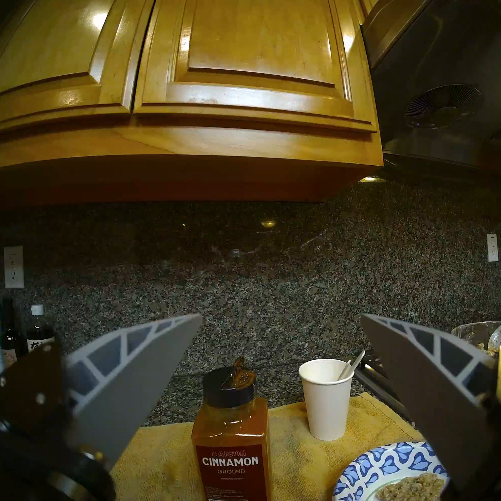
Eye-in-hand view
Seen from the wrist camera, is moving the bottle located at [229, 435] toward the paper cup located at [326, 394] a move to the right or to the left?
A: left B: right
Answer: B
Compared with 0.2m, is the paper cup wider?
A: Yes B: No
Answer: B
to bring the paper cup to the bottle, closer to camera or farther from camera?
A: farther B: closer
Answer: B
